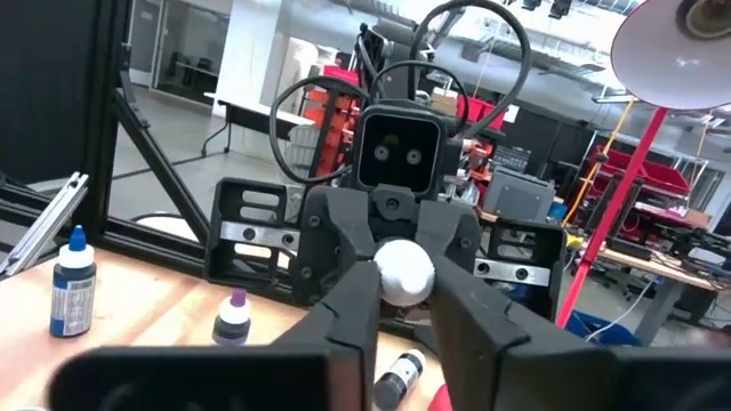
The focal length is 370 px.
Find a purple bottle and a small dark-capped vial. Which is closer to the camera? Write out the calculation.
Purple bottle: pixel (232, 324), depth: about 34.6 cm
Small dark-capped vial: pixel (396, 381), depth: about 40.8 cm
Comparison: 34.6 < 40.8
Closer: purple bottle
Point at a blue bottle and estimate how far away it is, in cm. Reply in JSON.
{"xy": [74, 270], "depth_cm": 35.6}
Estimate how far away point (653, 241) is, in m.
3.363
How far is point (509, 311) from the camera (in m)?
0.070
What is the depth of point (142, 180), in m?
3.034
